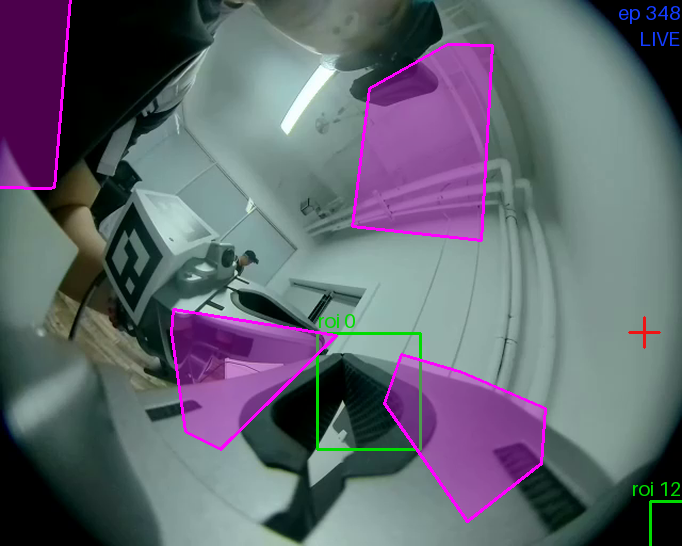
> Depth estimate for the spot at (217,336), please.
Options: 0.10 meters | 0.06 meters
0.10 meters
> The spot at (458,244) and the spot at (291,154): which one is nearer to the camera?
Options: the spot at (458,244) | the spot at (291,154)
the spot at (458,244)
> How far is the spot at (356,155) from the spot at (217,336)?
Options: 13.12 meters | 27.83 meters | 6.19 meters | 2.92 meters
2.92 meters
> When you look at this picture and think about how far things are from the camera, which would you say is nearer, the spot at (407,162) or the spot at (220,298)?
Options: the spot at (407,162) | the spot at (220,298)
the spot at (220,298)
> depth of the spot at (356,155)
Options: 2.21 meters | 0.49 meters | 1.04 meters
2.21 meters
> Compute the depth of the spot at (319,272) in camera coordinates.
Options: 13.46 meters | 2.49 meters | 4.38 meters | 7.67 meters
2.49 meters
